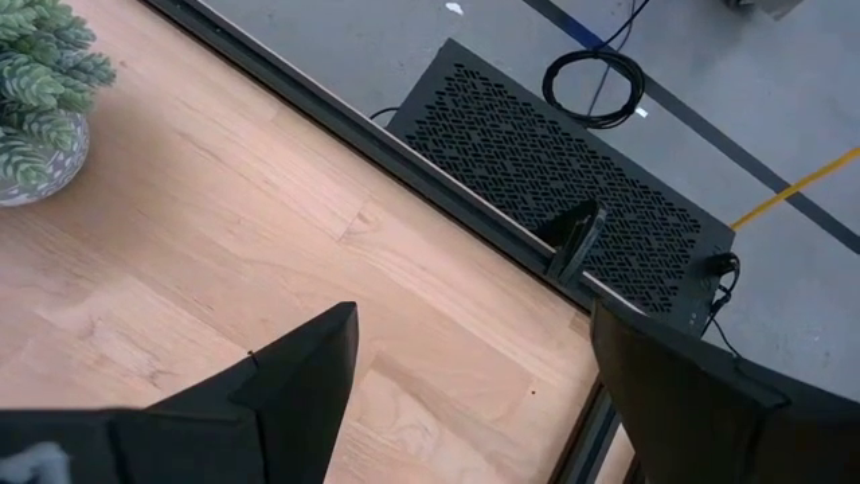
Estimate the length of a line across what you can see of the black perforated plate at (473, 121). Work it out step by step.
True size ≈ 58.6 cm
Edges: (417, 85), (713, 287)
Size in pixels = sqrt((713 - 417)^2 + (287 - 85)^2) = 358 px
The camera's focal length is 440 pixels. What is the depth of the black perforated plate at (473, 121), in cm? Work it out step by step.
Distance from the camera = focal length * true size / size in pixels = 440 * 58.6 / 358 = 72.0 cm
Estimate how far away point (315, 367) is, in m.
0.077
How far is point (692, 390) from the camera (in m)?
0.070
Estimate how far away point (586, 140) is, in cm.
73.5
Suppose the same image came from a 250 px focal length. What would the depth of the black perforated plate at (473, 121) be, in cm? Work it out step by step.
Distance from the camera = focal length * true size / size in pixels = 250 * 58.6 / 358 = 40.9 cm
